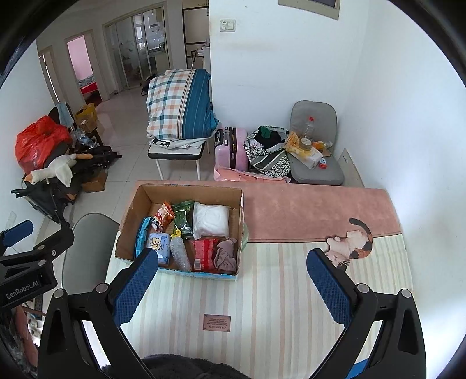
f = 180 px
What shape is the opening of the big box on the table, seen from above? Roughly rectangular
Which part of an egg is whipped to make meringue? The egg white
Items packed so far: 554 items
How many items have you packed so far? I have packed 554 items so far.
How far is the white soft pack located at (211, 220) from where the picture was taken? 517 millimetres.
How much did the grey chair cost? I can't tell from the photo
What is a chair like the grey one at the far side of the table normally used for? It is normally used for sitting on.
